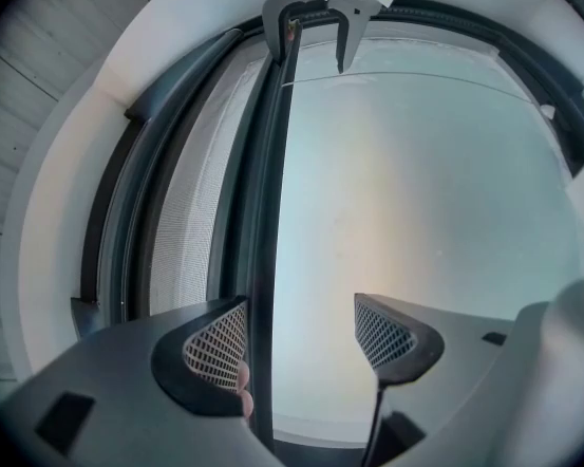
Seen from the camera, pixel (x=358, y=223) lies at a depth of 16 centimeters.
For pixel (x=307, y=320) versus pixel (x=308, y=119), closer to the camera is pixel (x=307, y=320).
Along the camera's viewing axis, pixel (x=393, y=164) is 15 centimeters out.
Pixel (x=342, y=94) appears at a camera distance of 19 centimeters.
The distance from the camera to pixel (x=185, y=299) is 21 centimeters.
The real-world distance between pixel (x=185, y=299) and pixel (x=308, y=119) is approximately 33 centimeters.
